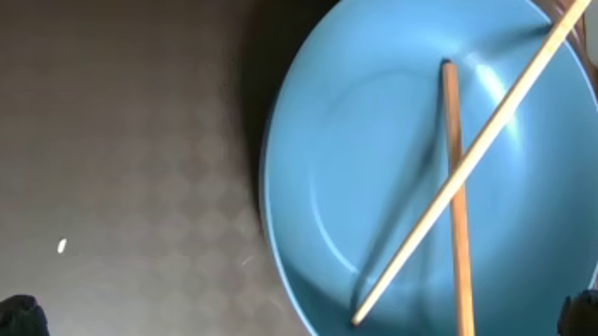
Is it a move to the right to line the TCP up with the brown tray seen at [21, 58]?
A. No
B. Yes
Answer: A
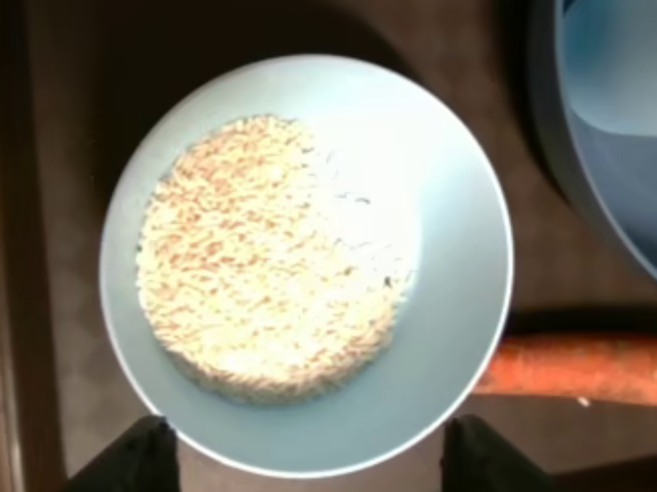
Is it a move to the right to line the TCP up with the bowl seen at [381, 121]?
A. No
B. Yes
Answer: B
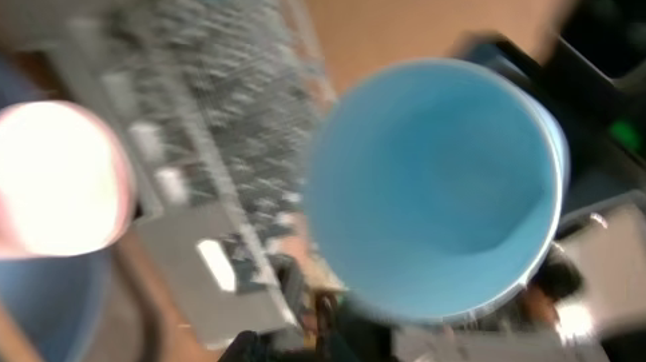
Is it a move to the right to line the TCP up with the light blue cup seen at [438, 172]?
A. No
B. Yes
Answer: B
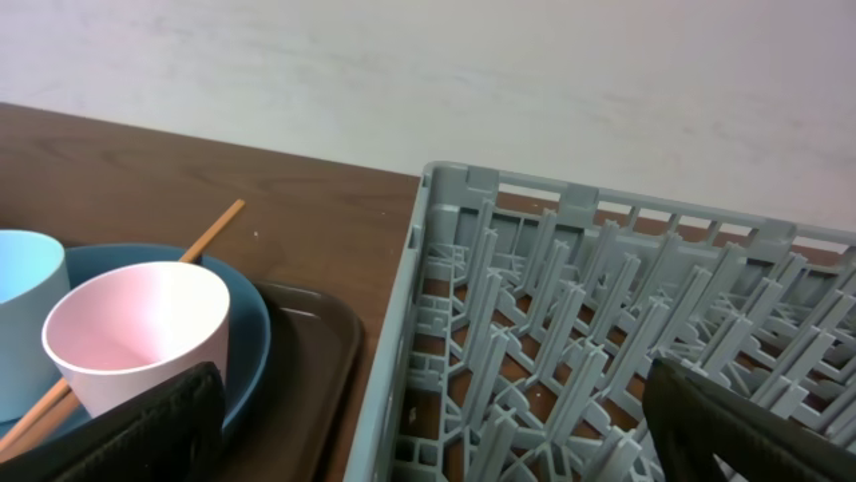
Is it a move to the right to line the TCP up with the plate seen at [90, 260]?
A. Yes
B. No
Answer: B
